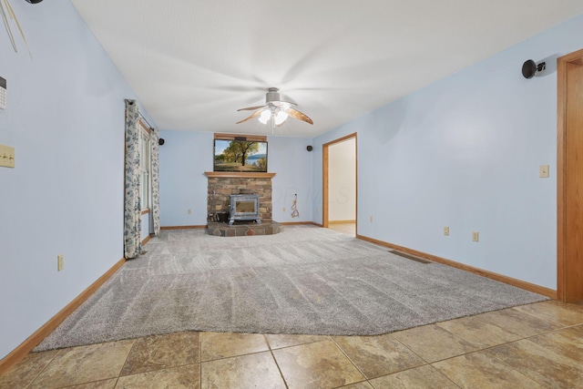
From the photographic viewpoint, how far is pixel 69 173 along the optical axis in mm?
2057

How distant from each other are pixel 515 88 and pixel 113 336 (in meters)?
3.90

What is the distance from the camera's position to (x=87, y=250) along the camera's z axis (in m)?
2.38

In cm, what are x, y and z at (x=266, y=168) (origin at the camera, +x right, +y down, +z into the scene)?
(-64, -65, 705)

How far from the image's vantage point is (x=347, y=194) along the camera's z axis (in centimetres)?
783

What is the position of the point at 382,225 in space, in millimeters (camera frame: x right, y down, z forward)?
(1512, 517, 4613)

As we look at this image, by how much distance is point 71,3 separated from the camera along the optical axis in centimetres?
206

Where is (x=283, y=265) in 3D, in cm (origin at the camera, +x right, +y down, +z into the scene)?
(-9, 87, 337)

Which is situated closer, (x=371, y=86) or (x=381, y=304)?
(x=381, y=304)

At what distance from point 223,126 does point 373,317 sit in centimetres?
515

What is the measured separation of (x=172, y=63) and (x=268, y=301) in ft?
8.81

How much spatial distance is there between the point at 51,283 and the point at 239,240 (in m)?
3.30

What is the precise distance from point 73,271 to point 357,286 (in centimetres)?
236

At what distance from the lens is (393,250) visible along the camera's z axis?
4.22 meters

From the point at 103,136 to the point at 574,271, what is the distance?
4.45m

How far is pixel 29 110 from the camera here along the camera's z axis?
1588mm

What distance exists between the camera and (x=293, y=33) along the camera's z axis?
2.45 m

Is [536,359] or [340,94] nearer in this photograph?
[536,359]

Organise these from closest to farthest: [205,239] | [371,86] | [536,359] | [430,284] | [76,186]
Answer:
[536,359]
[76,186]
[430,284]
[371,86]
[205,239]

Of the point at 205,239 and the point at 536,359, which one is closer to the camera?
the point at 536,359

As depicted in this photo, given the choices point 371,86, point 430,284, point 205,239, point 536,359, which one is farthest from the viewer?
point 205,239

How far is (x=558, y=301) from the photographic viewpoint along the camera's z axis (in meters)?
2.31

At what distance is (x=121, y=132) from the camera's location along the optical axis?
133 inches
